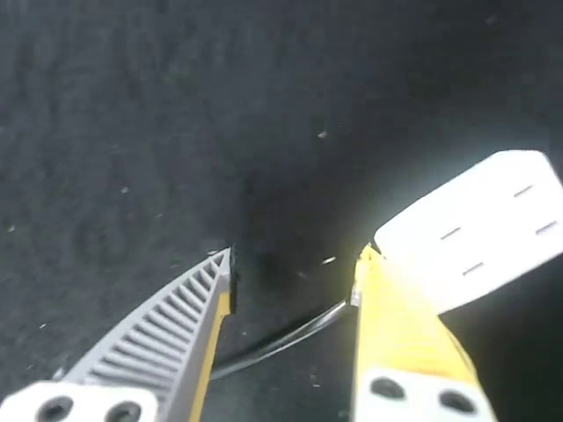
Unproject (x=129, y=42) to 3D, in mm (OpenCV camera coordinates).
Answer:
(-46, -52, 129)

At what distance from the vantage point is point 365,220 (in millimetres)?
133

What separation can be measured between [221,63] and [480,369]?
13.4 centimetres

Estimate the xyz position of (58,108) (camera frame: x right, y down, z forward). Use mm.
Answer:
(-70, -32, 132)

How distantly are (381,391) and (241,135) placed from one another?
3.43 inches

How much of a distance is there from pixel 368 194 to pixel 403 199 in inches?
0.45

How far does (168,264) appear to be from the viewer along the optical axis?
0.137 meters

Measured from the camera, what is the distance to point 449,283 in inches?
4.65

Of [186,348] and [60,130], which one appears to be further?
[60,130]

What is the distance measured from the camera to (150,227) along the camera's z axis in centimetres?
13.5

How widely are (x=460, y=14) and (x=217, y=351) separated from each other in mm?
136

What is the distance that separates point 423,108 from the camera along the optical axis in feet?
0.423

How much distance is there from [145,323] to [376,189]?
8.2cm

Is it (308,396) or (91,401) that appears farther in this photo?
(308,396)

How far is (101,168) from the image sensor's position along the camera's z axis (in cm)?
13.4

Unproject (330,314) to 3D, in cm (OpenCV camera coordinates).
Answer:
(2.0, 3.7, 13.7)

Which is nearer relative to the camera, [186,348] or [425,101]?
[186,348]

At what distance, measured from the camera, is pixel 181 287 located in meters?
0.103

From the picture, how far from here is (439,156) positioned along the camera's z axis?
0.130 meters

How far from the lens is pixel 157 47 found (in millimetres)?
129
